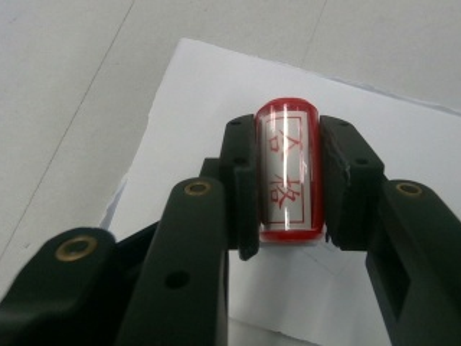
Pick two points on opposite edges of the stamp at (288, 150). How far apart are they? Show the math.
Physical span ≈ 4.8 cm
Opposite edges: (286, 98), (292, 241)
Span in the image = sqrt((292 - 286)^2 + (241 - 98)^2) = 143 px
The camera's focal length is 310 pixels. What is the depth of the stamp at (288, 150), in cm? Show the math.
Depth = focal length * physical span / span in the image = 310 * 4.8 / 143 = 10.4 cm
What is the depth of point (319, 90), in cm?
14.2
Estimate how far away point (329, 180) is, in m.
0.10
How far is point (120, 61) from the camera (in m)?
0.15
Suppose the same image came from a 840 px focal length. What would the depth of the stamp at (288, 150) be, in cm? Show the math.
Depth = focal length * physical span / span in the image = 840 * 4.8 / 143 = 28.2 cm
